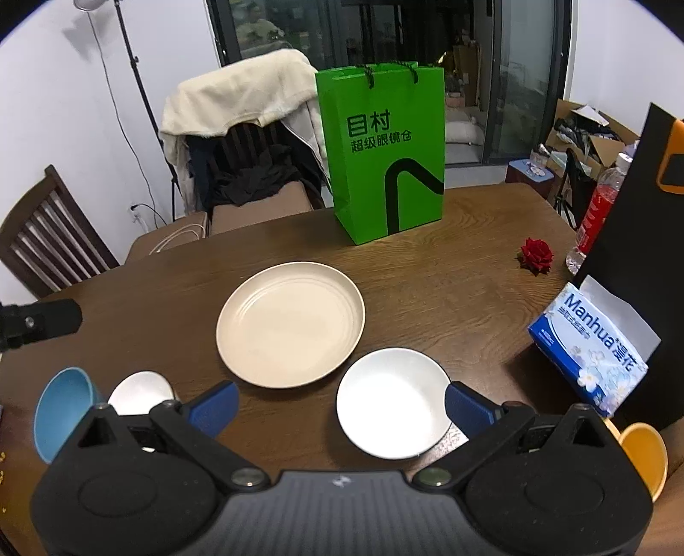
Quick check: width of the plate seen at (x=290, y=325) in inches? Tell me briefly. Looks like 7.8 inches.
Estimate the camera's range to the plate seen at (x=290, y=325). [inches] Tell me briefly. It's about 16.6 inches away.
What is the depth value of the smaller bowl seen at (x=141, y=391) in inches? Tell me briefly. Looks like 13.2 inches.
